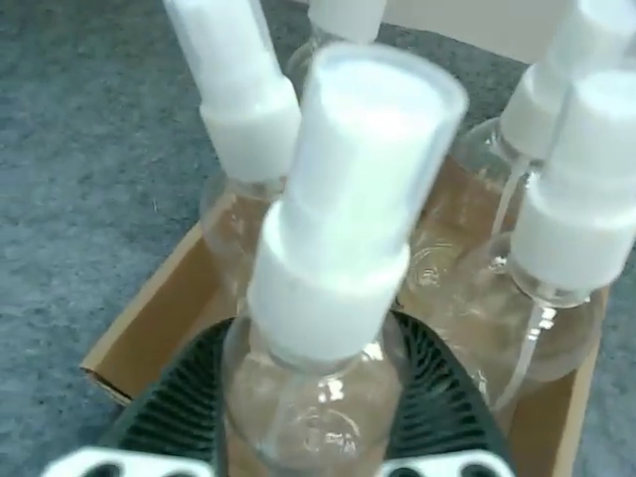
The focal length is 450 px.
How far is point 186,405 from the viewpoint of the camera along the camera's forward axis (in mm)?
83

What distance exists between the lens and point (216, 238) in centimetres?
13.1

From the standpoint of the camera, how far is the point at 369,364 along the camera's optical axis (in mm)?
93

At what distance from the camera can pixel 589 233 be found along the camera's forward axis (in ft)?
0.30

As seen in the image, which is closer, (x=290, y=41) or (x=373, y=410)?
(x=373, y=410)

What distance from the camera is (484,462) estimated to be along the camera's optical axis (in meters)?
0.07

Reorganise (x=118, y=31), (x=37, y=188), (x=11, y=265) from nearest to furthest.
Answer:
(x=11, y=265) → (x=37, y=188) → (x=118, y=31)

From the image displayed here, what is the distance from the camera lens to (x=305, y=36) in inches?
12.33

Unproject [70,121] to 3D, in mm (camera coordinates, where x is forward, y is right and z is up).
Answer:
(258, -149, 67)

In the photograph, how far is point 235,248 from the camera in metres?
0.13

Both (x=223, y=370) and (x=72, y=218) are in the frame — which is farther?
(x=72, y=218)

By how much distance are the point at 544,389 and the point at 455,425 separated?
0.10 metres

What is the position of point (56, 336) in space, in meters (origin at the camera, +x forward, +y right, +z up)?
(0.193, -0.117, -0.042)

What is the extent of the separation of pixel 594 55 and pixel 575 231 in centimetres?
4.1

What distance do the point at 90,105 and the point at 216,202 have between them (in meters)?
0.19

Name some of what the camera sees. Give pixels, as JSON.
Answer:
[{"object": "clear bottle", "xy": [328, 268]}]

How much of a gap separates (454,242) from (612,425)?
0.10 m

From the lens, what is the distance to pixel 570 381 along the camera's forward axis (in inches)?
6.10
